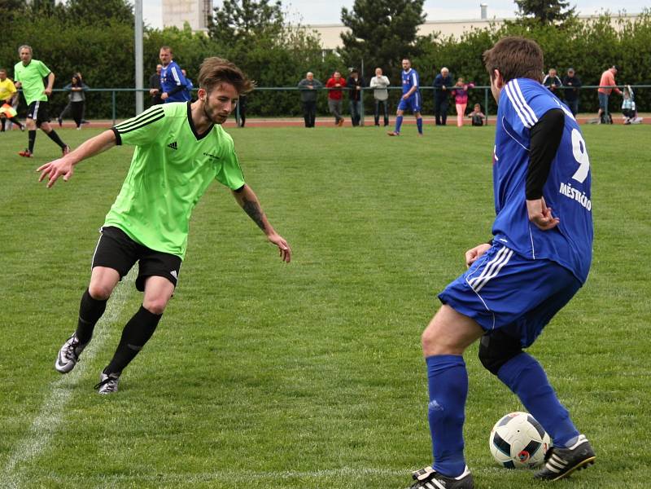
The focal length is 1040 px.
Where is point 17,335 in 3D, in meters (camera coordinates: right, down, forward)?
(-1.99, 0.59, 6.74)

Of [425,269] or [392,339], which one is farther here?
[425,269]

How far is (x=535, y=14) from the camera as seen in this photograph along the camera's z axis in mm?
70000

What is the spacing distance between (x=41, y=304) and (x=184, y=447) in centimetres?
345

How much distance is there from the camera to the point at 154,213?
5.58 metres

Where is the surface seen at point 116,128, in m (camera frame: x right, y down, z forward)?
(-1.06, -0.59, 5.32)

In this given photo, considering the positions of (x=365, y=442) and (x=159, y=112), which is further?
(x=159, y=112)

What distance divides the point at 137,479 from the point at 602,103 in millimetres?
28605

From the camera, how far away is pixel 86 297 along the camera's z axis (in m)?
5.49

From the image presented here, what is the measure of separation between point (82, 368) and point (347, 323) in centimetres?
191

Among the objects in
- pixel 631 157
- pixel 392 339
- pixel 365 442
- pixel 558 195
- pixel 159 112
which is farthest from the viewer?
pixel 631 157

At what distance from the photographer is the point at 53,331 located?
6867mm

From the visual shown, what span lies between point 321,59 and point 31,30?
12.1 meters

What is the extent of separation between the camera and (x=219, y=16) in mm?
75312

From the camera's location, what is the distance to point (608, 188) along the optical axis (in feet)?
46.4

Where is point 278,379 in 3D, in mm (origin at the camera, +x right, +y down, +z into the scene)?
(-257, 740, 5738)

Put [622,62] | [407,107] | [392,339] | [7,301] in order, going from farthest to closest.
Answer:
[622,62] → [407,107] → [7,301] → [392,339]

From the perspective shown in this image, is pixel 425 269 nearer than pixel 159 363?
No

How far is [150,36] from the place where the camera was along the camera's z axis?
147 ft

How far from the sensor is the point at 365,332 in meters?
6.81

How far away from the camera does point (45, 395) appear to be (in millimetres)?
5434

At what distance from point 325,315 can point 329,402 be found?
206 centimetres

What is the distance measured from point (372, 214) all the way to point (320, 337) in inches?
222
